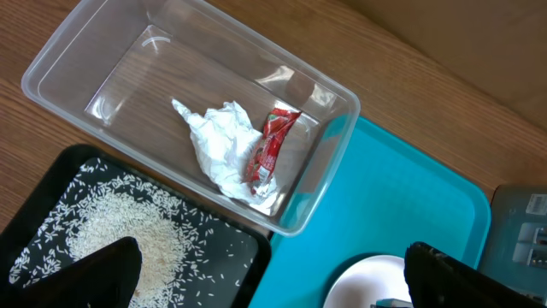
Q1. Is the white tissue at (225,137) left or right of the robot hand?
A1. Left.

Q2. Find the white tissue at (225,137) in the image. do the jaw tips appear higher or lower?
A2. Lower.

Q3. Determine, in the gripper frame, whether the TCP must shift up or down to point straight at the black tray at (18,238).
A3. Down.

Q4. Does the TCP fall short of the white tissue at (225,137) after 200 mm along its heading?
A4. Yes.

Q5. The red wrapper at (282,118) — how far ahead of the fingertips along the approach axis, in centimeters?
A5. 30.4 cm.

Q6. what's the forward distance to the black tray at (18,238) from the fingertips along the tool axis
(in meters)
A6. 0.169 m.

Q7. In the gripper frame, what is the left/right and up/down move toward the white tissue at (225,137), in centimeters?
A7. Left by 6.2 cm, down by 6.0 cm.

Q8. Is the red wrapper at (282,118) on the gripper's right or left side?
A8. Right.

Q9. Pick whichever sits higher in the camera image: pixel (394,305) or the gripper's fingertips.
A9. The gripper's fingertips.

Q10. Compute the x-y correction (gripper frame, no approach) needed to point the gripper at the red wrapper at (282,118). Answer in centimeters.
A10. Right by 1.0 cm, down by 5.4 cm.

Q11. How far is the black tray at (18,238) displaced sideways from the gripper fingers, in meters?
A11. Left by 0.294 m.

